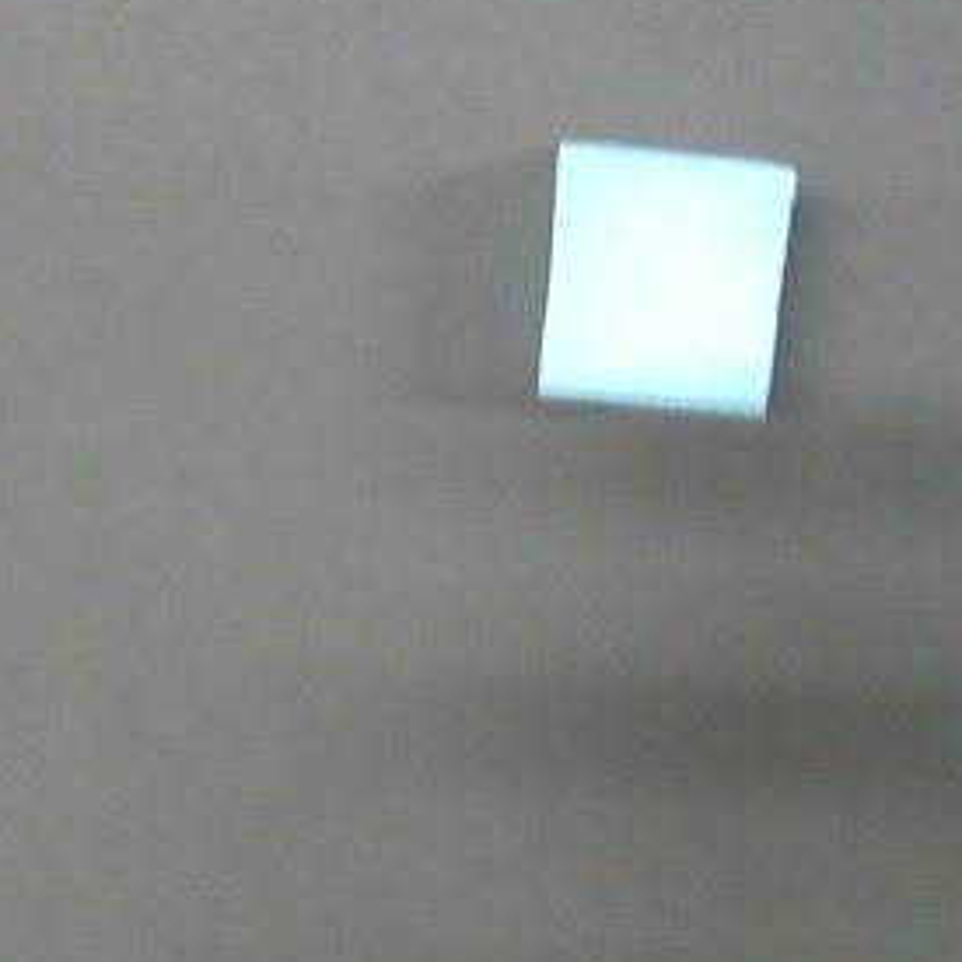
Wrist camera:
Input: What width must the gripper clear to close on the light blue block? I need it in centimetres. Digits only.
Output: 5.6
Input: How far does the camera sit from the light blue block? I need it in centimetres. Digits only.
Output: 33.4
